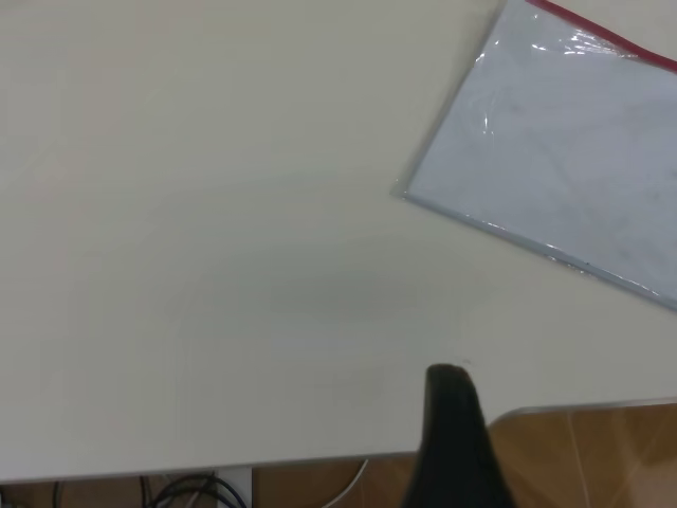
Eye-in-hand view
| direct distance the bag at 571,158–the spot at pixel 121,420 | 41 centimetres |
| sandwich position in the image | No sandwich visible |
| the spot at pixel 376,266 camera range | 51 centimetres |
